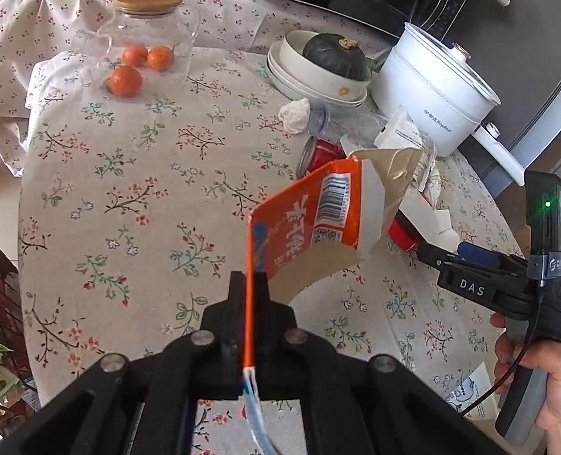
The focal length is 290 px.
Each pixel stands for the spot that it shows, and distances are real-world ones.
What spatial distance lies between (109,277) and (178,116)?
8.09 inches

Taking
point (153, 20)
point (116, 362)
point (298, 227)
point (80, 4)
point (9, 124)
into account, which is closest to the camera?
point (116, 362)

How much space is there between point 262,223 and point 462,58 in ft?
1.74

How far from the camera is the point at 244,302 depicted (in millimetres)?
93

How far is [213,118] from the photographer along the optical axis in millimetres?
325

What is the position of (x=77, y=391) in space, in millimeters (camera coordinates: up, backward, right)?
(-42, -48, -47)

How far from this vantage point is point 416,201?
325mm

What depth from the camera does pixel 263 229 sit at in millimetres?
115

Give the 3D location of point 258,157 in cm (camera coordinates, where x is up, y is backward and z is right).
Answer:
(8.0, -31.8, -2.4)

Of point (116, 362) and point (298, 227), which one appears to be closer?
point (116, 362)

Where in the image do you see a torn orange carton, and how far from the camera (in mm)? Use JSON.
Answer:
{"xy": [307, 223], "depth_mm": 135}

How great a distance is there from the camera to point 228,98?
35.6 cm

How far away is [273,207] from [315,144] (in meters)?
0.20

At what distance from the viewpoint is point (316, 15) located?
0.44 meters

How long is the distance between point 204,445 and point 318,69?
0.43 m

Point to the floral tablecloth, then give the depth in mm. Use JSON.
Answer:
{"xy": [128, 204], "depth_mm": 229}

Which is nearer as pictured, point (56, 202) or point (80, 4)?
point (56, 202)

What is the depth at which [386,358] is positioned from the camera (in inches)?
2.77

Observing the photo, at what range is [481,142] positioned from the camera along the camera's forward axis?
475 mm
